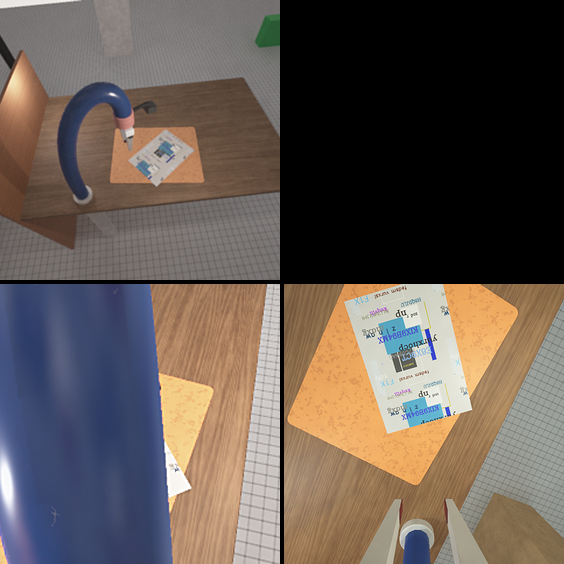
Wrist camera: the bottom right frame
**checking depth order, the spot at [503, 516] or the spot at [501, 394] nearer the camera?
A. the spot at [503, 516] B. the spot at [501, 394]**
B

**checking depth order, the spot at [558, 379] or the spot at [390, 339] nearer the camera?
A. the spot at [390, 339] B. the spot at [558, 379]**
A

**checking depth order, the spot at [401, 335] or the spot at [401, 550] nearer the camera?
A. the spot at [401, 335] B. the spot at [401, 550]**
A

